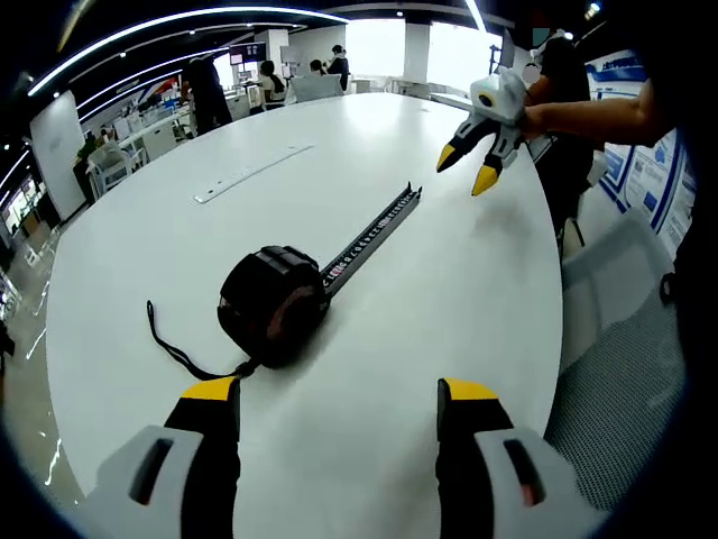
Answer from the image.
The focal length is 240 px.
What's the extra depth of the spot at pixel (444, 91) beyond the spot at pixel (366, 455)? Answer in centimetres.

366.3

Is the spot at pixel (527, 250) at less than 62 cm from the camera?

Yes

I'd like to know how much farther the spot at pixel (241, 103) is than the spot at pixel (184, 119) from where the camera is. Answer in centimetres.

44.2

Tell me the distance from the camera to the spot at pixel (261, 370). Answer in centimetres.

17.7

